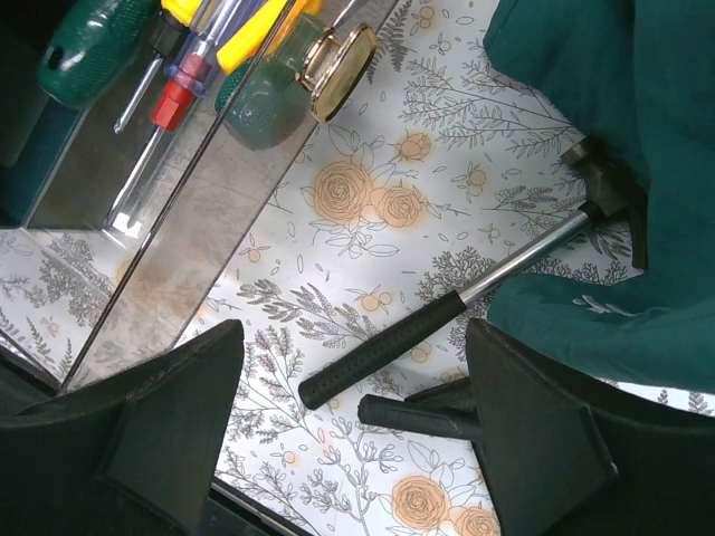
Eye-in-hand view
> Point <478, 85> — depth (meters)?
0.272
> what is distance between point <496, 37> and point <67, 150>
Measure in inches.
9.7
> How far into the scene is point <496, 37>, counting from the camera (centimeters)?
24.5
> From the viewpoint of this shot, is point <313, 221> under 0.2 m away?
No
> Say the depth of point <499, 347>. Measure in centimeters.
11.3
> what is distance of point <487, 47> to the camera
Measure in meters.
0.255
